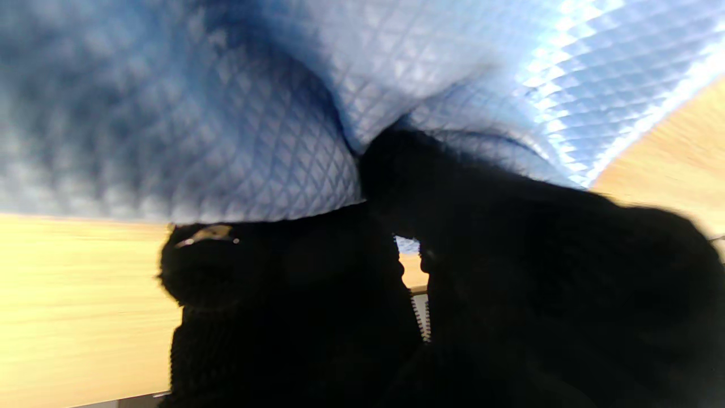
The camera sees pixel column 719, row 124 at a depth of 134 mm.
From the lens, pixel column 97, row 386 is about 277 mm away.
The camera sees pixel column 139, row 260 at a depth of 120 mm.
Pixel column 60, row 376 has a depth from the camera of 227 mm.
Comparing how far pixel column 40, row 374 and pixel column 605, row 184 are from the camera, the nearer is pixel column 605, row 184.
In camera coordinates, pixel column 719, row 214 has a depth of 277 mm.
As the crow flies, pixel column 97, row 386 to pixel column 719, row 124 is 473 mm.
